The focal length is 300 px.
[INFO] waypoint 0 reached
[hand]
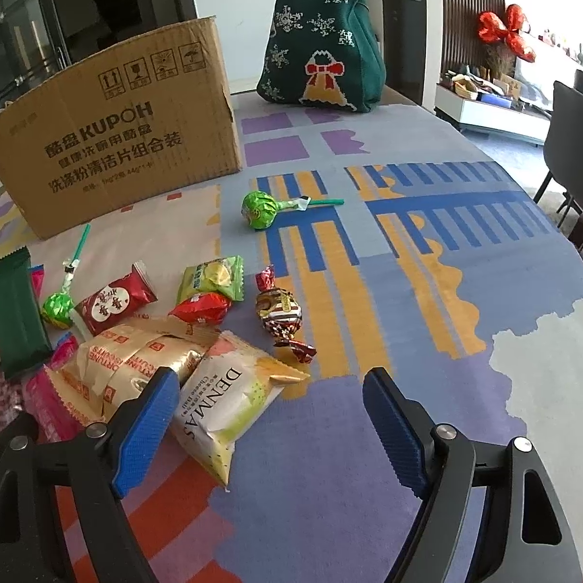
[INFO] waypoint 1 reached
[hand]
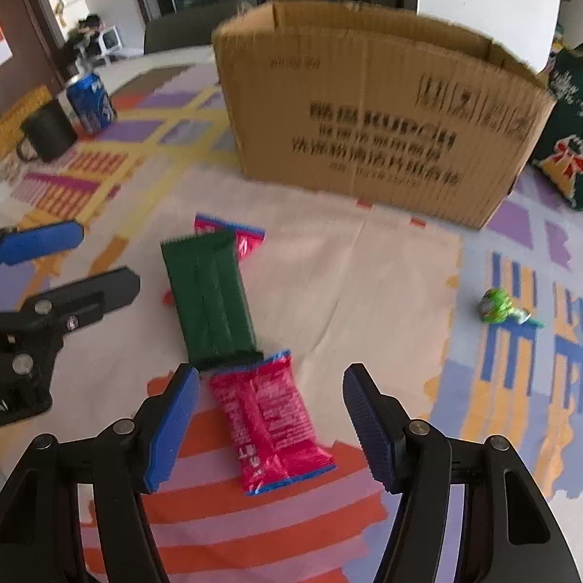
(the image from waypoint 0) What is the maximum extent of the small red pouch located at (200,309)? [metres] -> 0.027
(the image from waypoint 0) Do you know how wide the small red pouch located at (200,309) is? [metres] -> 0.015
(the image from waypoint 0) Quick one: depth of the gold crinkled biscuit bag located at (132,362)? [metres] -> 0.112
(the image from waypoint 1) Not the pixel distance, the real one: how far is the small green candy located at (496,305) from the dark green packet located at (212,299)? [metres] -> 0.195
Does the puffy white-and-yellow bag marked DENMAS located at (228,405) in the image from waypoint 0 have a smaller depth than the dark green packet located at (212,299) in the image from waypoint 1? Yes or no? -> yes
